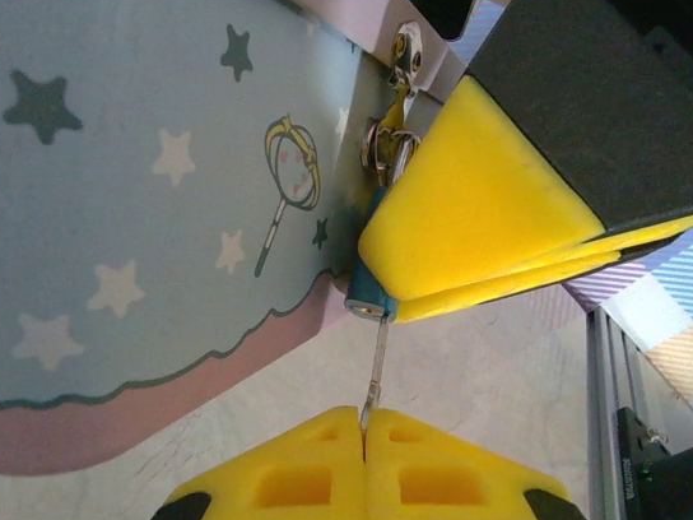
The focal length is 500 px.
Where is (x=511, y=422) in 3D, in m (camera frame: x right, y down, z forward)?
(0.109, 0.107, 0.329)

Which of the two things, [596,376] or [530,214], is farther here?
[596,376]

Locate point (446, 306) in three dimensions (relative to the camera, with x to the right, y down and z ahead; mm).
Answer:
(19, 9, 97)

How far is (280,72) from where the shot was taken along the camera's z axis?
0.068 metres

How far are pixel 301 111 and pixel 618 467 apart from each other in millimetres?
431

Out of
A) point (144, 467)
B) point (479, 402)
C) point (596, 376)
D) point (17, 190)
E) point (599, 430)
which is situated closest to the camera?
point (17, 190)

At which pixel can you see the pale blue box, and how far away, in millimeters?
(126, 195), 50 millimeters

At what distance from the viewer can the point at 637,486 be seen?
37.0cm

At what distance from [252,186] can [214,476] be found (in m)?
0.040

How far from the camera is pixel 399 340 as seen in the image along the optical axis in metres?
0.300

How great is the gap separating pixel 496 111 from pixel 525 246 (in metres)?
0.023

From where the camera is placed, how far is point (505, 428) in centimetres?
31.8

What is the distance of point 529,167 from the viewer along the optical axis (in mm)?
79

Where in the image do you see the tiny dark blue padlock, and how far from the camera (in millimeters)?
(366,295), 95 millimeters

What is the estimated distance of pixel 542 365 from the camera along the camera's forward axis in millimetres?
417

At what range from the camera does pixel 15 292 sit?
4.5 cm

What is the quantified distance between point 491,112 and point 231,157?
0.044 m

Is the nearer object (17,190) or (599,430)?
(17,190)

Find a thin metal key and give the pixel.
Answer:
(377, 360)

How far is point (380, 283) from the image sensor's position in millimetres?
95

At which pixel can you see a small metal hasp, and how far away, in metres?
(396, 134), 0.100 metres
